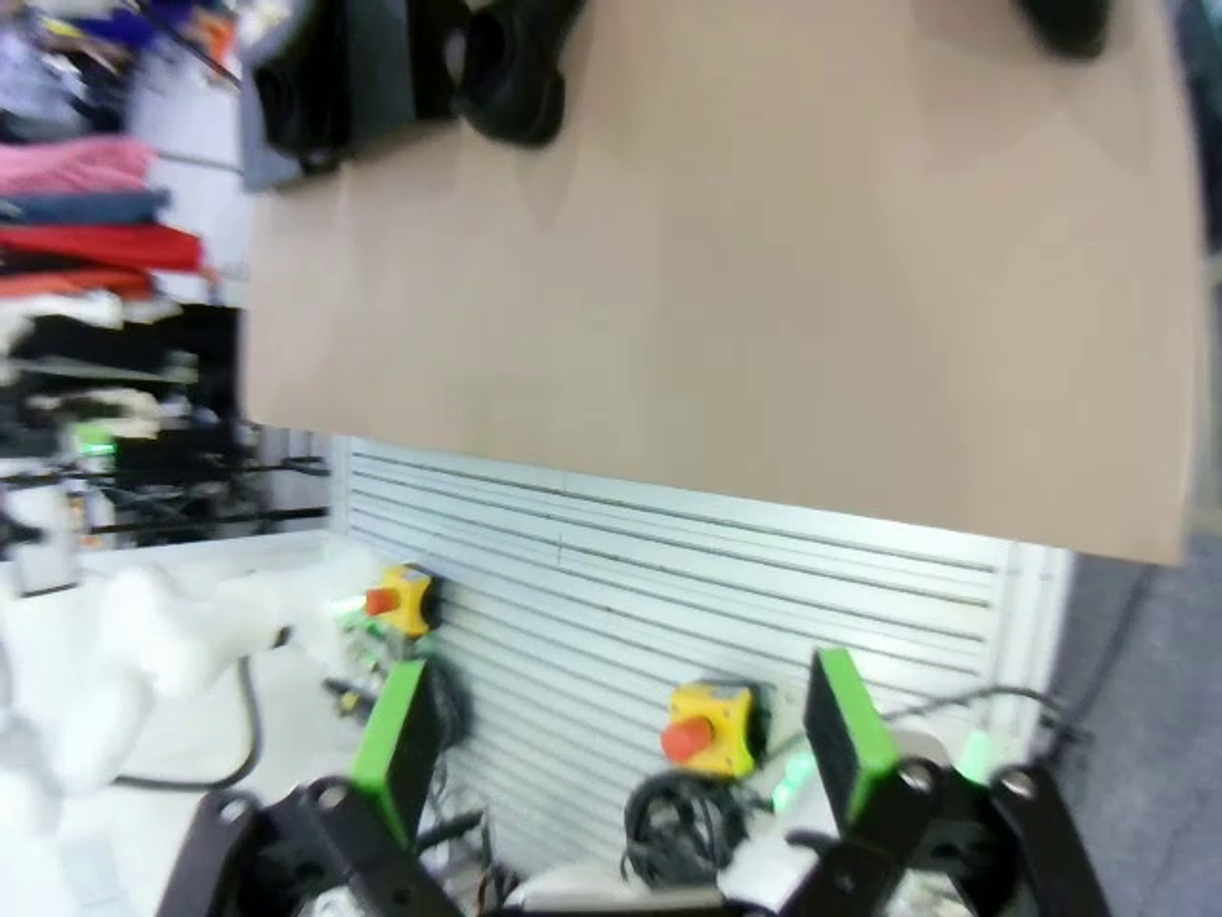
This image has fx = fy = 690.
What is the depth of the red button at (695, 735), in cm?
62.6
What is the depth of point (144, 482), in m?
2.628
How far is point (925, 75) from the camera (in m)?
0.385
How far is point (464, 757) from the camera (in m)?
0.945
